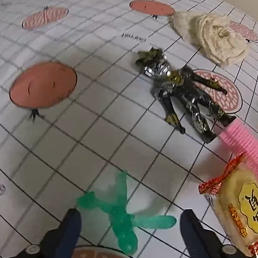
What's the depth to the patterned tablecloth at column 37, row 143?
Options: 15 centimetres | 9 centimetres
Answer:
15 centimetres
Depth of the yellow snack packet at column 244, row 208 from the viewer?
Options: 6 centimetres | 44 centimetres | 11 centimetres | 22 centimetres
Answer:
11 centimetres
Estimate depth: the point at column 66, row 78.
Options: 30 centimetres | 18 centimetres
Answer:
18 centimetres
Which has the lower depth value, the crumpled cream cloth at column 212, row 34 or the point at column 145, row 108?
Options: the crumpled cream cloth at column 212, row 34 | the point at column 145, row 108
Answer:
the point at column 145, row 108
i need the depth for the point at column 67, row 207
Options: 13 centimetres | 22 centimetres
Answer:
13 centimetres
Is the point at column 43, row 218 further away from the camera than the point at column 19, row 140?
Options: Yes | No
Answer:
No
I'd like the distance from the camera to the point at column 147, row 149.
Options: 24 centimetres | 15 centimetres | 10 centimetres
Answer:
15 centimetres
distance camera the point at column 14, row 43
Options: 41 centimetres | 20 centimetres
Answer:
20 centimetres
